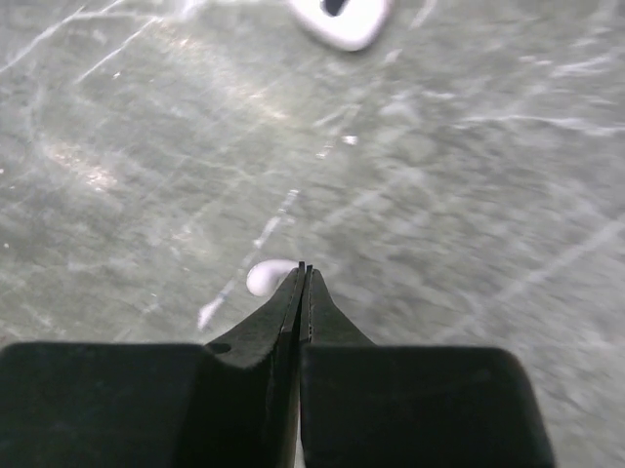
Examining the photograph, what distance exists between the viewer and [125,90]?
0.738 ft

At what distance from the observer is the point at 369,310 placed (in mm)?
248

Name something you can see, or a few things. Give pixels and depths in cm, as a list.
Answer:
- small white earbud (265, 278): 23.9 cm

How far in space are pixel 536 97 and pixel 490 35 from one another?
4.8 centimetres

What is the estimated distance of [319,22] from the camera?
20.8 centimetres

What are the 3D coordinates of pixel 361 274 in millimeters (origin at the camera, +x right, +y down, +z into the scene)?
(27, 27, 245)

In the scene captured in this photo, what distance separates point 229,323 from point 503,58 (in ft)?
0.78

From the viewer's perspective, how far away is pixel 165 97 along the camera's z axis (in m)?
0.23

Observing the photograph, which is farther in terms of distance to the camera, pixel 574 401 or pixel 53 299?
pixel 574 401

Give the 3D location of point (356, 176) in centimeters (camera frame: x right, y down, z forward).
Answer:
(2.3, -3.4, 23.8)

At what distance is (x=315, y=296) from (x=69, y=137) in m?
0.20

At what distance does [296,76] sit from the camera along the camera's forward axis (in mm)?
230

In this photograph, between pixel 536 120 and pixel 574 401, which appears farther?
pixel 574 401

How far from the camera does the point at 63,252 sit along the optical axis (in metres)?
0.23

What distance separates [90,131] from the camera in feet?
0.74

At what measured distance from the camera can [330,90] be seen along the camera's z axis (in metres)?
0.23

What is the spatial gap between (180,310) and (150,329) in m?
0.02
